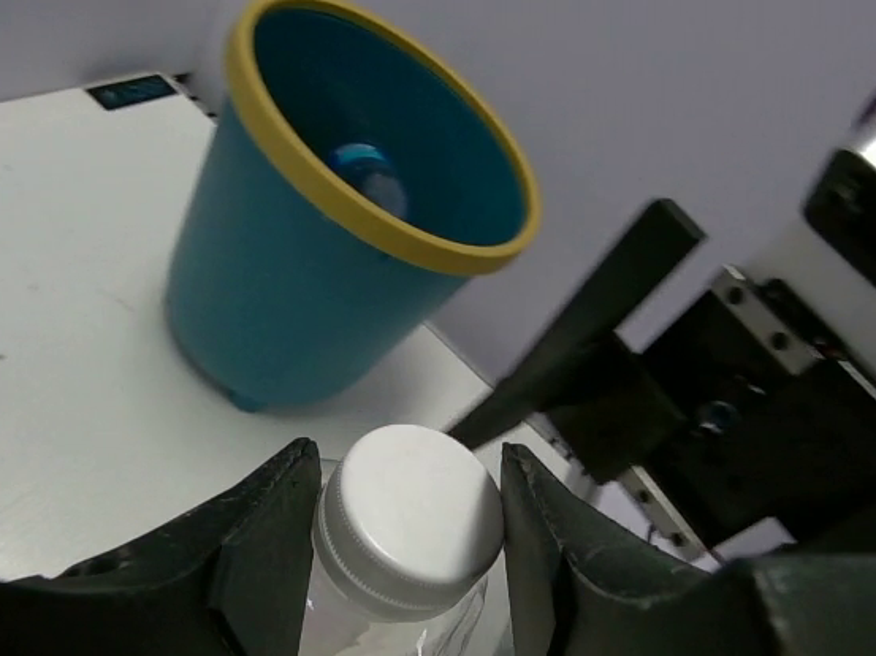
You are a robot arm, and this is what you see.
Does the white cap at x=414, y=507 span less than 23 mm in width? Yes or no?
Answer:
no
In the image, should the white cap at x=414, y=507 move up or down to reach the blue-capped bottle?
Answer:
up
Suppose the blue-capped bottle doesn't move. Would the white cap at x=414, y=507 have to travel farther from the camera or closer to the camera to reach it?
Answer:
farther
